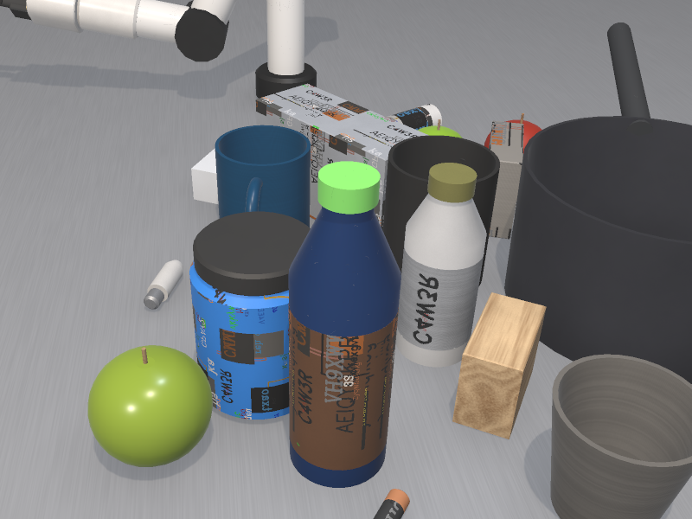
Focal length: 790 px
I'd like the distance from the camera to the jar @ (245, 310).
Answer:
That's 0.446 m.
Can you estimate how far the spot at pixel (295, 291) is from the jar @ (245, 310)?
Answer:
~0.059 m
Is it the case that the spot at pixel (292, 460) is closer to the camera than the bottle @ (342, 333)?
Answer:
nope
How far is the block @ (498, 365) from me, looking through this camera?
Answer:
It's 0.468 m away.
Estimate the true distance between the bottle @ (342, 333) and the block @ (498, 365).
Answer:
I get 0.120 m.
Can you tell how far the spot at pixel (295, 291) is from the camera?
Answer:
It's 0.398 m away.
